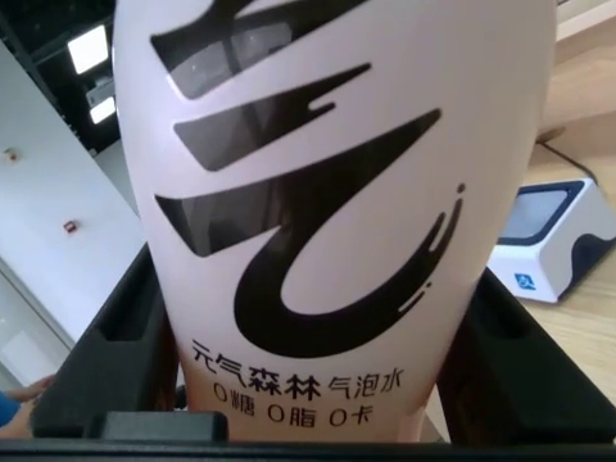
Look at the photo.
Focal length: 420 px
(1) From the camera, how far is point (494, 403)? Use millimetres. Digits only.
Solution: 75
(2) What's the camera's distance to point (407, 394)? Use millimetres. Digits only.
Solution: 81
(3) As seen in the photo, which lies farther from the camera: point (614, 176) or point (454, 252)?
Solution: point (614, 176)
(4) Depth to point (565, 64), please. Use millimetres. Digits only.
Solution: 704
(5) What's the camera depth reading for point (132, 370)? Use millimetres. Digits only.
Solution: 72
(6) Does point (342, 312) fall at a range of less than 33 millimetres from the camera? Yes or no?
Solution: No
